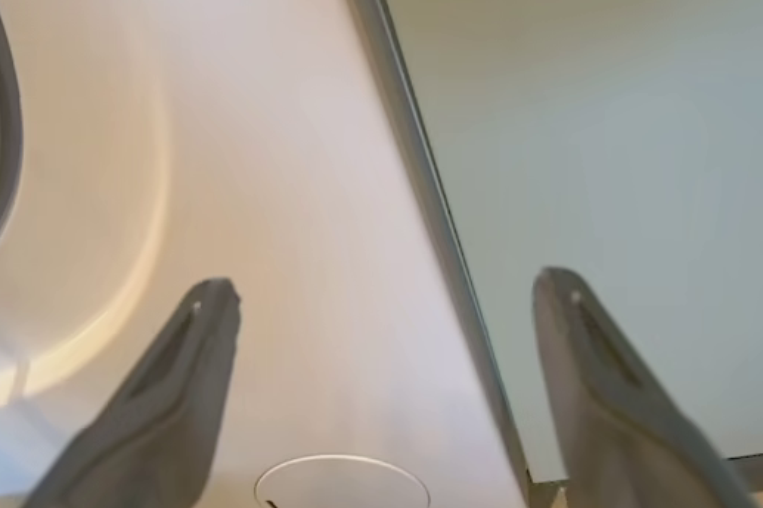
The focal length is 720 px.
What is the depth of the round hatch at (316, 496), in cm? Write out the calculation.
Real size ≈ 11.3 cm
Edges: (256, 496), (428, 496)
Size in pixels = 428 − 256 = 172 px
Distance = focal length × real size / size in pixels = 720 × 11.3 / 172 = 47.3 cm
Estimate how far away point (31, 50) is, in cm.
29.4
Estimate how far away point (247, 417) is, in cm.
41.5
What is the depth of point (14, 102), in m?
0.315
